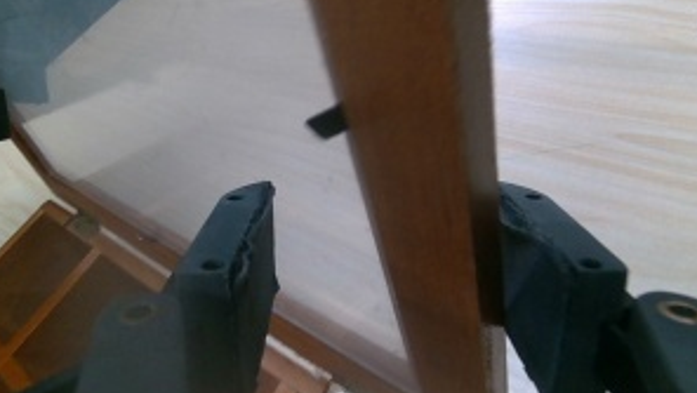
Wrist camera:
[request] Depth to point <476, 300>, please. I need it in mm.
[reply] roughly 77 millimetres
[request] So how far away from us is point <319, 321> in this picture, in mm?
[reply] roughly 141 millimetres
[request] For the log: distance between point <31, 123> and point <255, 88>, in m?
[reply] roughly 0.194 metres
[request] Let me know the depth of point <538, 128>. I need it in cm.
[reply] roughly 25.8 centimetres
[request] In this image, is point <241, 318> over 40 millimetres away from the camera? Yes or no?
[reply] yes
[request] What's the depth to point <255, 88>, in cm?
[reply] roughly 7.9 centimetres
